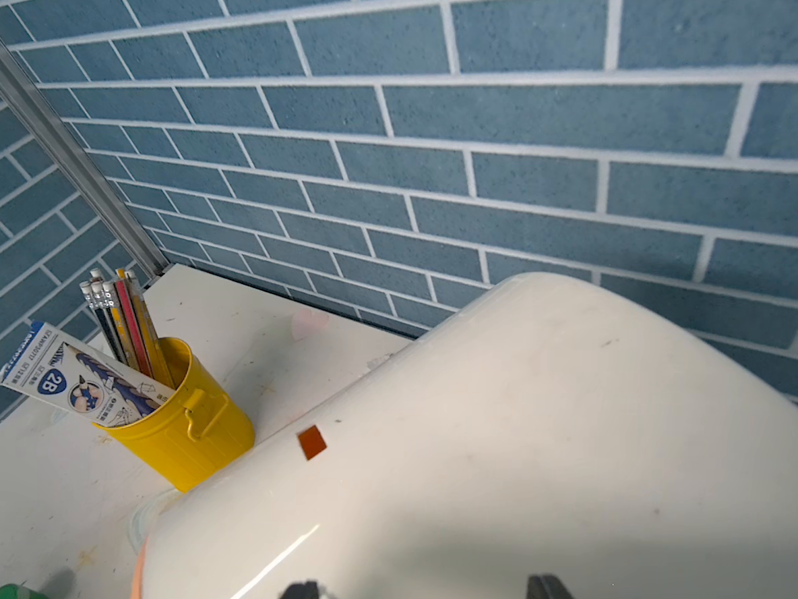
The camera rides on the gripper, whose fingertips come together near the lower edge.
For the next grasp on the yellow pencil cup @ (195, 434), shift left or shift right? left
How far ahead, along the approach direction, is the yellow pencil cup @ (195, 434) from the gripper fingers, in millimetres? 251 mm
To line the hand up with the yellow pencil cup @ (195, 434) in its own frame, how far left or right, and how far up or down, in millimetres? left 189 mm, down 156 mm
